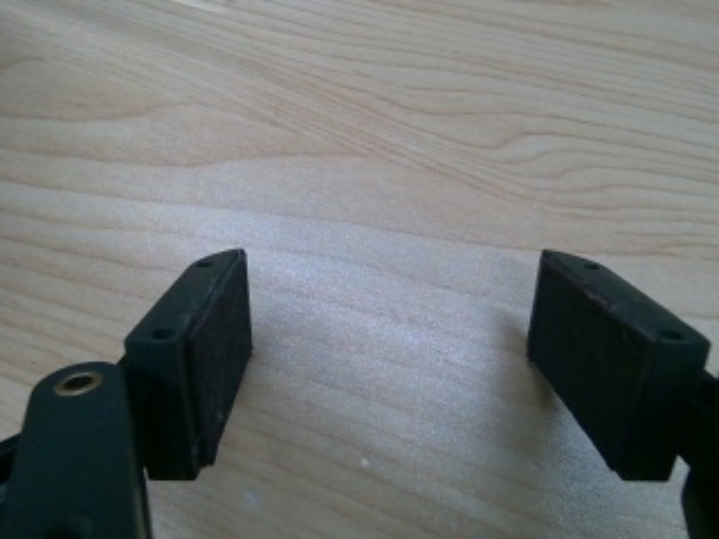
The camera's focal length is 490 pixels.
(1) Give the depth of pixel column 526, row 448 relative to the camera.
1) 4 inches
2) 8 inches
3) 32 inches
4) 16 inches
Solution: 1
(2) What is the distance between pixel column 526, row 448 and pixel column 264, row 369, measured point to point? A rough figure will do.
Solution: 2 inches
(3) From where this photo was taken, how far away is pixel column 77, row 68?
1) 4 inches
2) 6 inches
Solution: 2
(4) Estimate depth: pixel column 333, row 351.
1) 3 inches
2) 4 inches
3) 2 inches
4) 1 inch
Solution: 2
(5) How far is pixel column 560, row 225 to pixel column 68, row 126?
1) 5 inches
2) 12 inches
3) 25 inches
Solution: 1
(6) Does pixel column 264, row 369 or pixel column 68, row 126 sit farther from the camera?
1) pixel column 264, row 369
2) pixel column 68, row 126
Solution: 2
